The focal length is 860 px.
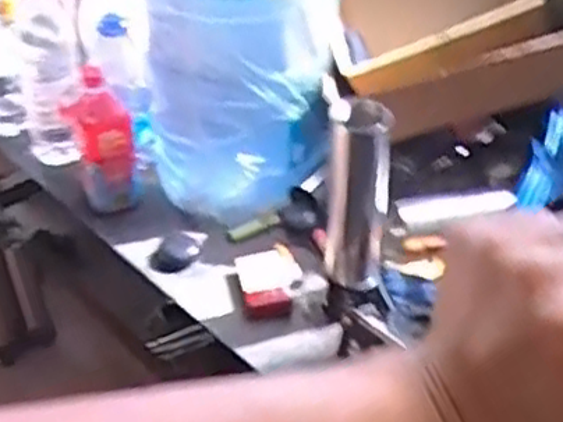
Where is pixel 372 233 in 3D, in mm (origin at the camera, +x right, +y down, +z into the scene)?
(111, 27, 1055)

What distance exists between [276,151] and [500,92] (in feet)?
1.033

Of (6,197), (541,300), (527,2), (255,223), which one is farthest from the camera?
(6,197)

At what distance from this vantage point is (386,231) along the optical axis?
1.120m

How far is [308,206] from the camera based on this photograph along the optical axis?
127.4 cm

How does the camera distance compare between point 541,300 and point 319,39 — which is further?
point 319,39

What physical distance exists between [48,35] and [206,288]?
0.591 m

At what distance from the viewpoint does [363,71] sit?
3.915 ft

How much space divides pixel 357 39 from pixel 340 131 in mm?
317

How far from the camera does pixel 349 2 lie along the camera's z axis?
1497 millimetres

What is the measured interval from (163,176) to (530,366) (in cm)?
104.2

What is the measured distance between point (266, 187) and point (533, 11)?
43.6 cm

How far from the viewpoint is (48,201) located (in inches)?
77.03

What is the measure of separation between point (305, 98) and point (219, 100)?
0.121 metres

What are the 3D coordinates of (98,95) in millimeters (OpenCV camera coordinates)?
(-260, -164, 1214)

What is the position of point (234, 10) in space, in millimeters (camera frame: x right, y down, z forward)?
(-58, -249, 1059)

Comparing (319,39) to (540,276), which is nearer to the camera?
(540,276)

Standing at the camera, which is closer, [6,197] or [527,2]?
[527,2]

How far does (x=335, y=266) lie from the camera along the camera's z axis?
108.3cm

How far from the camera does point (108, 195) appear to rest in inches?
50.07

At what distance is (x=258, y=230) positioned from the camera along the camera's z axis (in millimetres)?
1246

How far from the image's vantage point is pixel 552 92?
1.137 meters

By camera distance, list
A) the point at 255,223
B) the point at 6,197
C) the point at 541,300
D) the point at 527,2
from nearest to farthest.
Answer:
the point at 541,300
the point at 527,2
the point at 255,223
the point at 6,197
